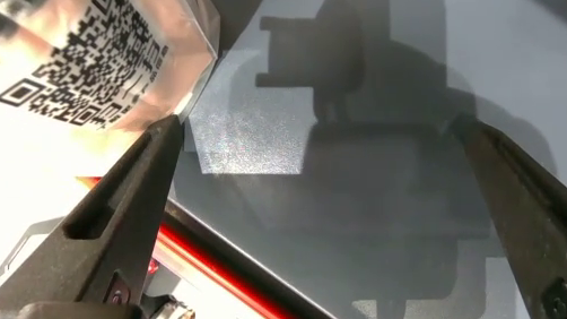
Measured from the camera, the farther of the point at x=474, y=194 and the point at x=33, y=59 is the point at x=474, y=194.
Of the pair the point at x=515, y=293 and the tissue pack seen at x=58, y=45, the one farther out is the point at x=515, y=293.
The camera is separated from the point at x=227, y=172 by 130 mm.
